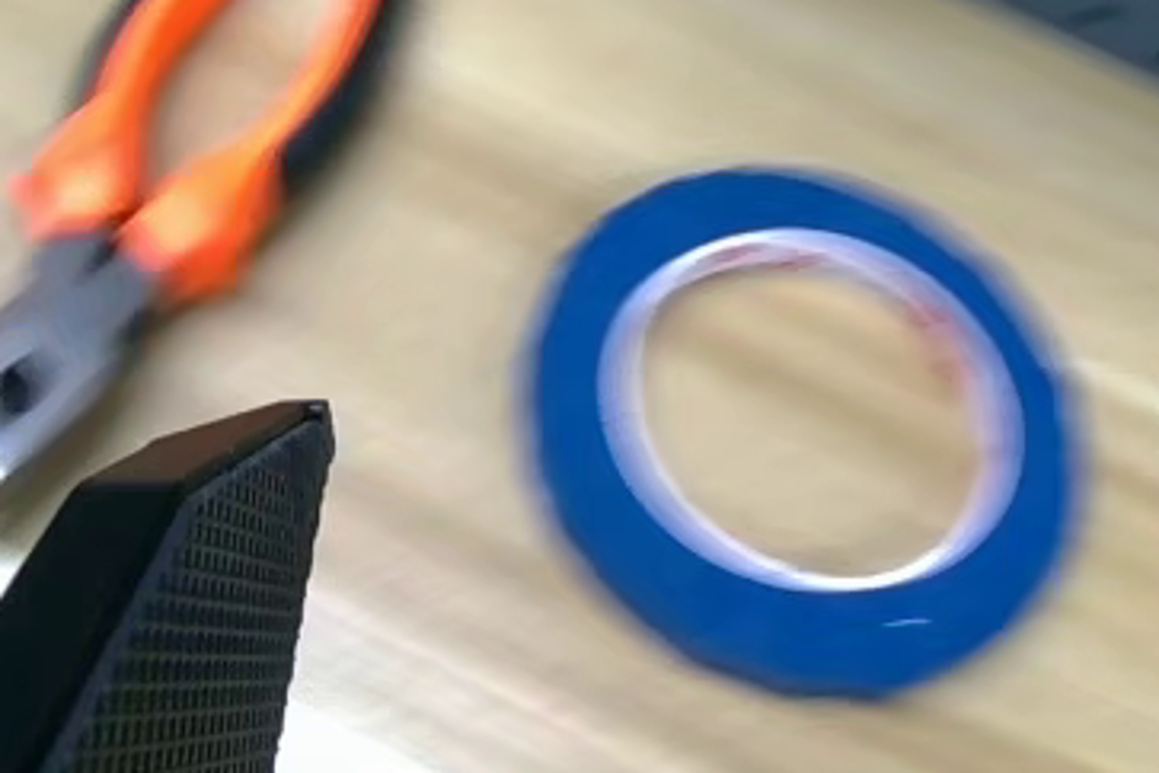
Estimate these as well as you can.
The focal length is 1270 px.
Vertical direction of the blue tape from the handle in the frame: down
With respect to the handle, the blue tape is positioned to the right in the frame.
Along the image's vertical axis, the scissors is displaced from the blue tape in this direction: up.
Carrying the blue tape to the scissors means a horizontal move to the left in the frame.
